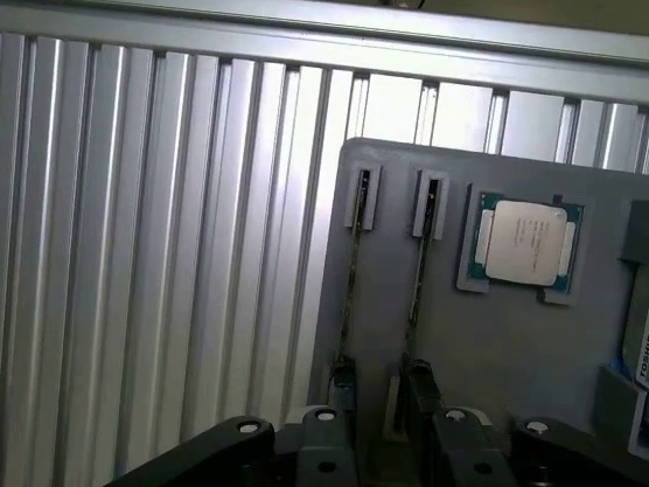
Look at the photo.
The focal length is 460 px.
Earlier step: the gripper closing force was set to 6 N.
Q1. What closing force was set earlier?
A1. The closing force was set to 6 N.

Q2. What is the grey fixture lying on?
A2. A ribbed silver metal surface

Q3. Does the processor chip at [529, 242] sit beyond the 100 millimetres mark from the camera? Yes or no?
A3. yes

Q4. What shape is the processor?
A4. The processor is roughly square.

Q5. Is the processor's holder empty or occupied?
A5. Occupied

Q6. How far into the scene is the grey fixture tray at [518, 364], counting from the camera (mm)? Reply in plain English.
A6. Relative to the camera, the grey fixture tray at [518, 364] sits at a depth of 251 millimetres.

